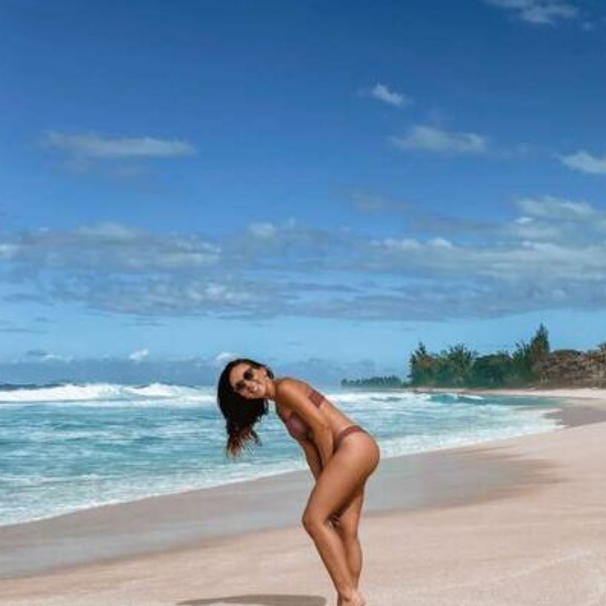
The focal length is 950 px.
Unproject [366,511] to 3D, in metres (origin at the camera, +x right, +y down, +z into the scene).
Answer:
(0.84, 2.72, 12.39)

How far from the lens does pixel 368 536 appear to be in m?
9.45

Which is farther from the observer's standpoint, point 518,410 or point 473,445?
point 518,410

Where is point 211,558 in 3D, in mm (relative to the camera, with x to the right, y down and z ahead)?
(-855, 2413, 9059)

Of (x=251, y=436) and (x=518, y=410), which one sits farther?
(x=518, y=410)

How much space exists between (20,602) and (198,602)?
4.74ft

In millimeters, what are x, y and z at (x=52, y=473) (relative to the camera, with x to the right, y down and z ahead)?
(-4951, 3378, 19199)

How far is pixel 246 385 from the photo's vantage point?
17.9ft

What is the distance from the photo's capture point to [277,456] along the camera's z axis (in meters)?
22.5

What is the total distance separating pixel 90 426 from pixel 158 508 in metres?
23.7

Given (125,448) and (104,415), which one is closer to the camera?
(125,448)

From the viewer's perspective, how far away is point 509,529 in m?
9.02

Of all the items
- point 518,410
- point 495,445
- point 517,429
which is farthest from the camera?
point 518,410

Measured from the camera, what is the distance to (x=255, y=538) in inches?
409

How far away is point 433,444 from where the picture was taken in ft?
84.4

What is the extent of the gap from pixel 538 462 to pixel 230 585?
11.7 meters

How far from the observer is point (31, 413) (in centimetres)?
4905

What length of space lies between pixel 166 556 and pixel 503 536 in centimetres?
336

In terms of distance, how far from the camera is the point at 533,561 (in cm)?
694

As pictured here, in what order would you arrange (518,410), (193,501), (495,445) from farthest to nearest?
(518,410) > (495,445) > (193,501)

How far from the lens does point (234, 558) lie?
8865mm

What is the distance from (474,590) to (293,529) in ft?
16.4

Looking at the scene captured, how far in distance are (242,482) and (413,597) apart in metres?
11.3
